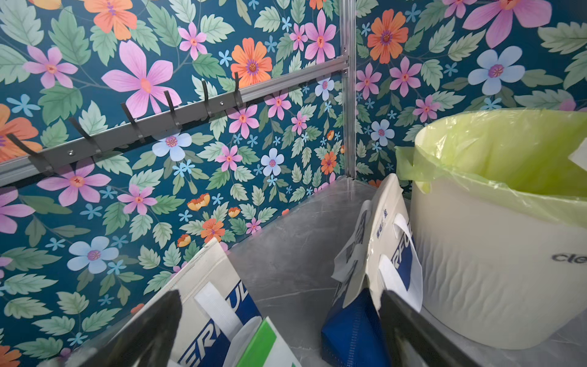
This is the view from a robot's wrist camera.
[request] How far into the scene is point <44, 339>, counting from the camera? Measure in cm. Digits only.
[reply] 45.5
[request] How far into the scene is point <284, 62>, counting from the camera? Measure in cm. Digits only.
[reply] 58.2
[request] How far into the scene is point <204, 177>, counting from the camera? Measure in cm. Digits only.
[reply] 54.8
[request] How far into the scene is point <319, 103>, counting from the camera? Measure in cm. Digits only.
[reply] 69.4
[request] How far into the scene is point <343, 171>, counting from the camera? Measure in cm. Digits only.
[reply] 86.7
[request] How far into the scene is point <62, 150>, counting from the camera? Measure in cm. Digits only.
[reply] 36.3
